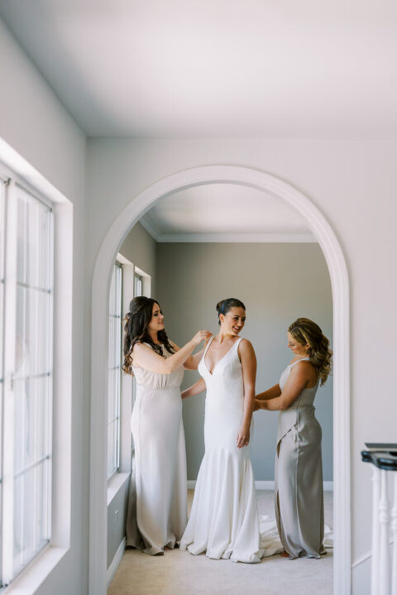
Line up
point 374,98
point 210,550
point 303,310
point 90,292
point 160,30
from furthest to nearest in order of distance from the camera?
1. point 303,310
2. point 210,550
3. point 90,292
4. point 374,98
5. point 160,30

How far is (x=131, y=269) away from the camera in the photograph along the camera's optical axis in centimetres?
529

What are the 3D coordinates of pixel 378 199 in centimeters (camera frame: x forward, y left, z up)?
(346, -98, 54)

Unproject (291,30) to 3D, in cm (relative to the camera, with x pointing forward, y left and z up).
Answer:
(223, -33, 94)

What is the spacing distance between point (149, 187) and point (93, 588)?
7.12 ft

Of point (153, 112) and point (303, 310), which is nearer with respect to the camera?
point (153, 112)

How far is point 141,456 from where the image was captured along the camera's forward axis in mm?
4492

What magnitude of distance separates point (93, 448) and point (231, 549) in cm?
152

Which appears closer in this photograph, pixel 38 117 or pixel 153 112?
pixel 38 117

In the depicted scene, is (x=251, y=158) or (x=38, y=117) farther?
(x=251, y=158)

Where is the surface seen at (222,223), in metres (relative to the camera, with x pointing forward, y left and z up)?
(6.34, -0.24, 0.74)

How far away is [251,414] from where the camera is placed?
4309mm

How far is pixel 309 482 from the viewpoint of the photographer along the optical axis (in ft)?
14.3

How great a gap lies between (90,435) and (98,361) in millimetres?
398

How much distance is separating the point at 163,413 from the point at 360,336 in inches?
65.6

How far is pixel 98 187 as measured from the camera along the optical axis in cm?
353

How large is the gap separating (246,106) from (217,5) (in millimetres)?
966

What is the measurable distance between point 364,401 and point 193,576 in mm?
1656

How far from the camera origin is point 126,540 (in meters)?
4.55

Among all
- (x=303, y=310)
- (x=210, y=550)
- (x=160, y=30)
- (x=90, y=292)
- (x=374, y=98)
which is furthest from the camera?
(x=303, y=310)

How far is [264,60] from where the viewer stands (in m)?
2.49

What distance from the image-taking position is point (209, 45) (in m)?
2.36

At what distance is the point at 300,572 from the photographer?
13.5 feet
